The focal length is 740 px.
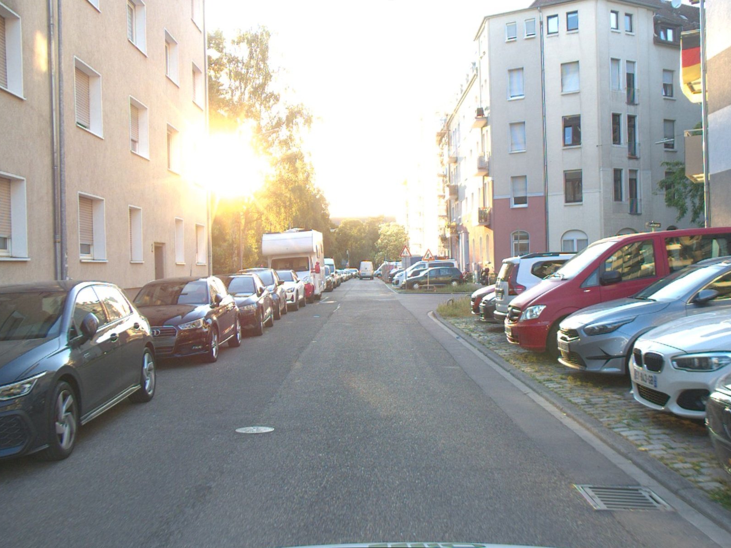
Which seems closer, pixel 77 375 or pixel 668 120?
pixel 77 375

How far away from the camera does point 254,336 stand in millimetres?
16289

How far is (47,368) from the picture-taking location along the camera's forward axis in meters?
5.87

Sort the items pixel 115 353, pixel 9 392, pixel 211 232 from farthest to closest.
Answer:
1. pixel 211 232
2. pixel 115 353
3. pixel 9 392

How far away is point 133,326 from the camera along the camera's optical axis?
8.33m

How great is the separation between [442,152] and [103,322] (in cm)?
7064

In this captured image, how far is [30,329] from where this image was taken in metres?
6.56

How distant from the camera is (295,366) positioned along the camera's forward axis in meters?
11.0

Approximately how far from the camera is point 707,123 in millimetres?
18686

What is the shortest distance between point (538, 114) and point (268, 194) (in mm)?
18661

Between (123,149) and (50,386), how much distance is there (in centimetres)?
1613

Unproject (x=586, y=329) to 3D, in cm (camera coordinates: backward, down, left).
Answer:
(-915, 66, -276)

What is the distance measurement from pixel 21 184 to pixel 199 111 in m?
16.0

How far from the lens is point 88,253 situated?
19.0 metres

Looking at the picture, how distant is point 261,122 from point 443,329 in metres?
30.4

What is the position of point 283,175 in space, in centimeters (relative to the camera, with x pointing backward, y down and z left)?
(-4574, -580, 508)

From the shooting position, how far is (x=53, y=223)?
16.1 metres

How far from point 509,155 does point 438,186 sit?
26.2 m

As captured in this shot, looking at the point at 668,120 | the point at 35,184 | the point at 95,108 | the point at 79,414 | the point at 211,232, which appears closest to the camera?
the point at 79,414

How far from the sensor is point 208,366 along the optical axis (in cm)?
1152

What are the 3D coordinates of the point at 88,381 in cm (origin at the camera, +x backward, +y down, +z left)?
(-668, 91, 248)

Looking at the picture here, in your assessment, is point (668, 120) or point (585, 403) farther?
point (668, 120)

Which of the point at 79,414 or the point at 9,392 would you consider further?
the point at 79,414
